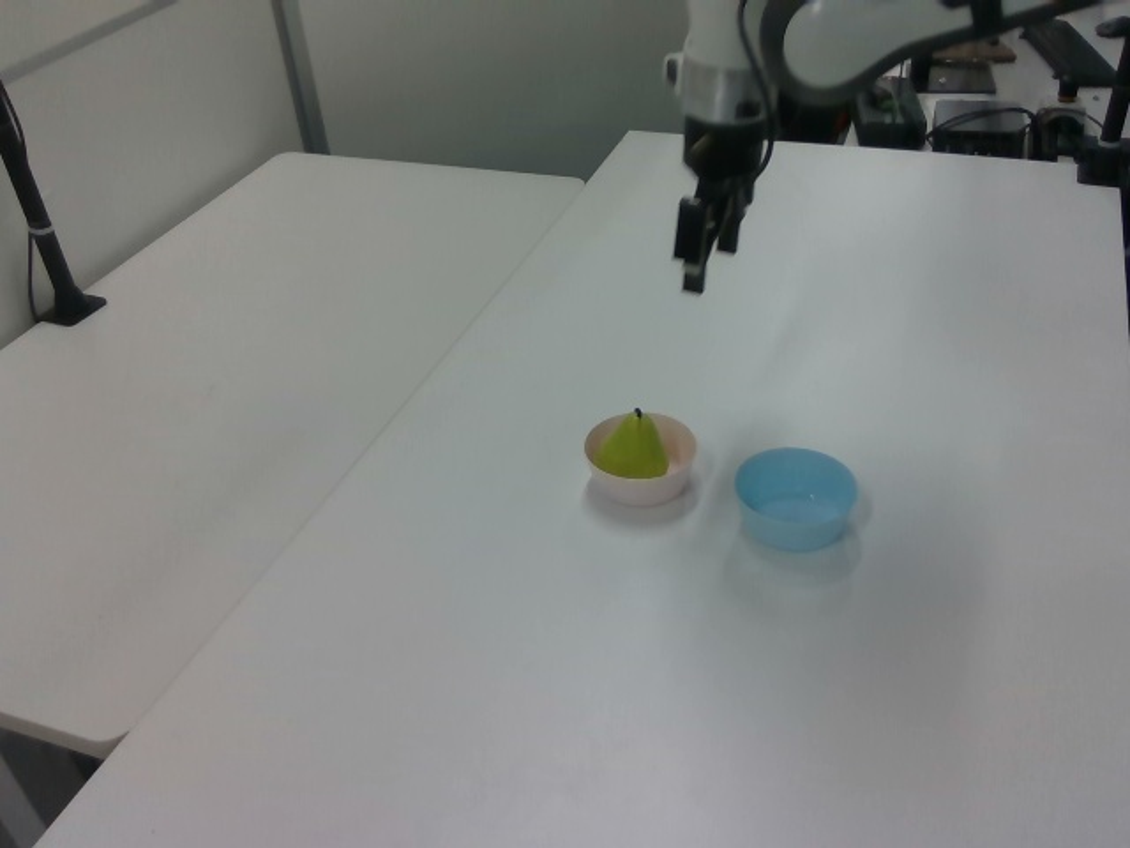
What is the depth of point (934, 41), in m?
0.795
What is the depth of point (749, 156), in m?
0.980
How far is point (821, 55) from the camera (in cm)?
80.6
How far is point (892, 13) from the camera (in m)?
0.787
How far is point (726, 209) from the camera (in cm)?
101.5
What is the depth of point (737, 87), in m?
0.929
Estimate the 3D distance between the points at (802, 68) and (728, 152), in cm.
16.1
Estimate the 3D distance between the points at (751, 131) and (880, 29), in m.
0.188
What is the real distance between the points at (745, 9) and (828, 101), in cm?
11.5
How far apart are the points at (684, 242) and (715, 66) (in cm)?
16.7
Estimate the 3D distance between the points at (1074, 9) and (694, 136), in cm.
32.5
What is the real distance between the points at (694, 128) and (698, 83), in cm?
4.5
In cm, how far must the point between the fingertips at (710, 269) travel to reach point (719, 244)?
4.5
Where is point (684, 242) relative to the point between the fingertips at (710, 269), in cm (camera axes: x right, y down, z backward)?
-3.4, -1.6, 6.3
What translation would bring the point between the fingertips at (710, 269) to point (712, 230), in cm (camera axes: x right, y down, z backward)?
-0.8, -2.6, 7.2
